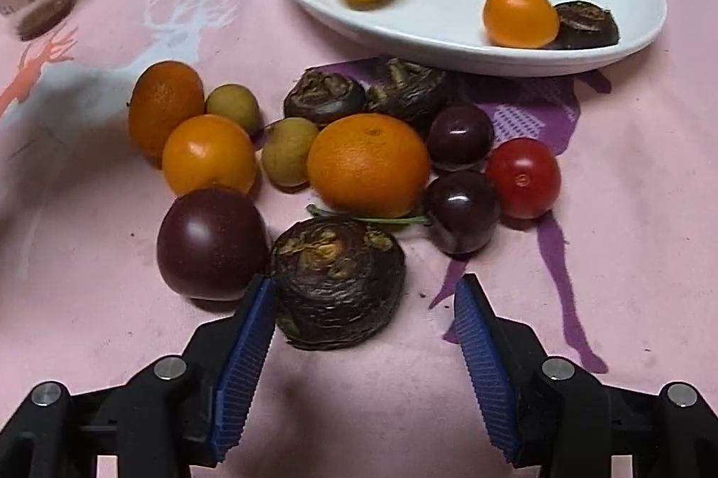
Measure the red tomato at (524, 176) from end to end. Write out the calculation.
Actual span ~ 3.0 cm
Edge pixels: (510, 139), (540, 217)
Apparent span = sqrt((540 - 510)**2 + (217 - 139)**2) = 84 px
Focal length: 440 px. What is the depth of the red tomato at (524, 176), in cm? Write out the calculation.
Depth = focal length * actual span / apparent span = 440 * 3.0 / 84 = 15.7 cm
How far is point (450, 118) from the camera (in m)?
0.166
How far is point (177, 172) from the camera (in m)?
0.152
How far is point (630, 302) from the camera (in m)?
0.133
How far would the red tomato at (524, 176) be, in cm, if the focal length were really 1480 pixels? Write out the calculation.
Depth = focal length * actual span / apparent span = 1480 * 3.0 / 84 = 52.9 cm
